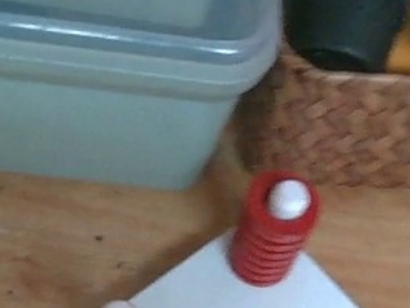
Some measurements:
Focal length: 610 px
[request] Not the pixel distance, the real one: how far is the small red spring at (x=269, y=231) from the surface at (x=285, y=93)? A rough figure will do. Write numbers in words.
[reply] Three inches.
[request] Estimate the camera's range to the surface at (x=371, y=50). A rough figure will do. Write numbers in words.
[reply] Ten inches.
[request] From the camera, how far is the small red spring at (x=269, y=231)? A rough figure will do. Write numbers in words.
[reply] Nine inches.
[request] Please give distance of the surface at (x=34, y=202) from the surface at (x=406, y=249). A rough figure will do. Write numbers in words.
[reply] Seven inches.
